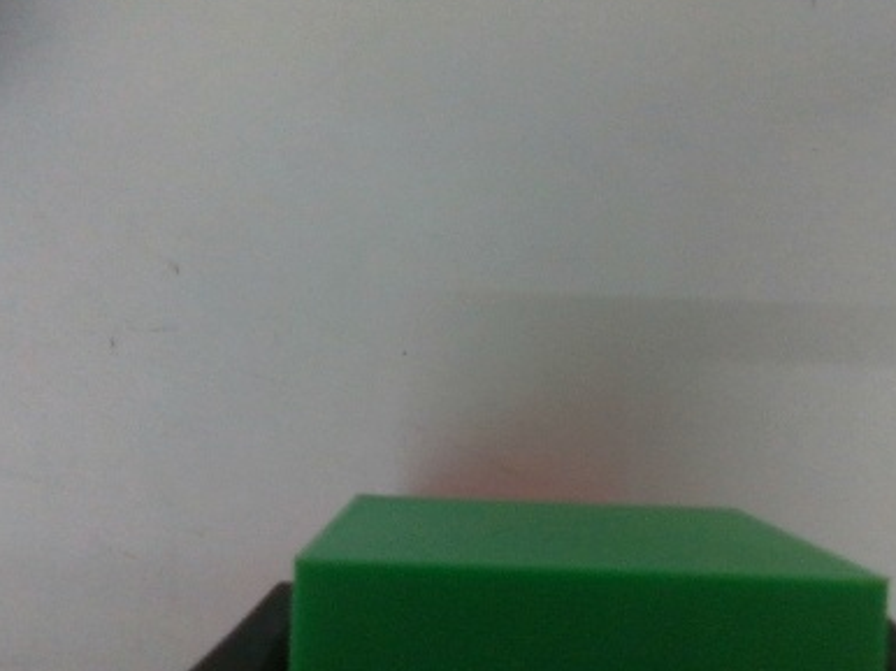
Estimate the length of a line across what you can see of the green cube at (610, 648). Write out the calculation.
Physical size ≈ 5.5 cm
Endpoints: (291, 648), (885, 648)
Size in the image = 885 - 291 = 594 px
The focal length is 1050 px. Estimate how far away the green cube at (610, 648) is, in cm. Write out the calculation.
Distance from the camera = focal length · physical size / size in the image = 1050 · 5.5 / 594 = 9.7 cm
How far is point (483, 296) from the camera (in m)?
0.217
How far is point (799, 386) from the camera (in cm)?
21.7
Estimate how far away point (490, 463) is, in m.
0.214
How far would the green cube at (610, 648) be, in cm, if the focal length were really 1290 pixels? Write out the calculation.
Distance from the camera = focal length · physical size / size in the image = 1290 · 5.5 / 594 = 11.9 cm
